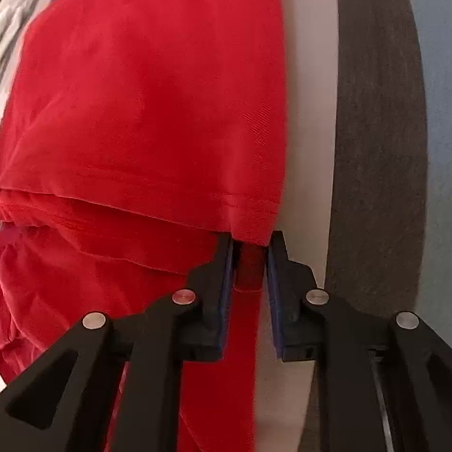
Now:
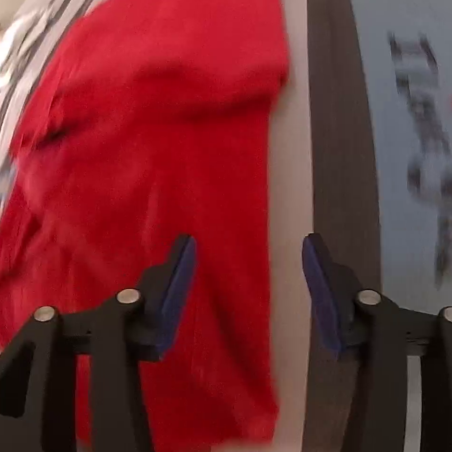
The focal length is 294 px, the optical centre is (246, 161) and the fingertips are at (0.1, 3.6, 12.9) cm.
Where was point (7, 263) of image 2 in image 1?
[6, 338]
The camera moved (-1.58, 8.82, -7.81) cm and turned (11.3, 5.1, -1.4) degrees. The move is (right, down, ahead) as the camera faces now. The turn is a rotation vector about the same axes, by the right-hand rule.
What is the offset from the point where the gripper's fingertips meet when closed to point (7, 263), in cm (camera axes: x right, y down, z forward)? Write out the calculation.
Same point in image 1: (6, 338)
Lens distortion: too large to triangulate
Estimated depth: about 20.9 cm
Right of the camera: about -24.2 cm
Down from the camera: about 10.4 cm
From the fingertips = (right, down, depth) - fingertips = (-24.2, 10.4, 20.9) - (0.1, 3.6, 12.9) = (-24.3, 6.8, 8.0) cm
Between the fingers? no
